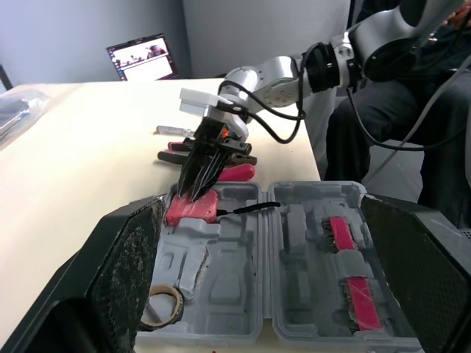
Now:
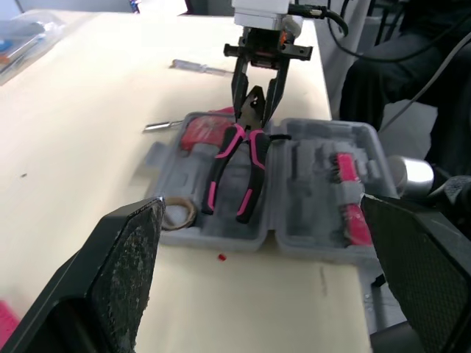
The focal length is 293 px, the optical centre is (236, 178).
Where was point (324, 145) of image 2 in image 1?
[315, 209]
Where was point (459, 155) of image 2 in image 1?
[450, 192]
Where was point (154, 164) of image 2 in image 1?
hidden
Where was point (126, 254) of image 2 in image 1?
on the gripper
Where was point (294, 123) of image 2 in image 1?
[282, 186]
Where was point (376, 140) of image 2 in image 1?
hidden
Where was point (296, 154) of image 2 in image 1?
[286, 221]
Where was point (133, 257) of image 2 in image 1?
on the gripper
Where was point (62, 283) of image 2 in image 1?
on the gripper
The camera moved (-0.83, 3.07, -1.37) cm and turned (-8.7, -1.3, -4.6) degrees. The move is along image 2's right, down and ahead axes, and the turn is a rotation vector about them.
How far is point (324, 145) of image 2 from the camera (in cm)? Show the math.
Same point in image 1: (315, 209)
Lens distortion: small
With the camera's turn undone = (315, 209) rotated by (8.7, 1.3, 4.6) degrees = (321, 171)
Parallax in y = 171 - 145 = 26 px
Pixels from centre = 171 - 178 = -7 px
Depth = (focal length * move down - pixels from centre * move ahead) / parallax = (293 * 3.07 - (-7) * (-1.37)) / 26 = (899.51 - 9.59) / 26 = 889.92 / 26 = 34.2 cm
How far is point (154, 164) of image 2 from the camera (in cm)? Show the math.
Same point in image 1: hidden, so can't triangulate
Depth: about 32.0 cm
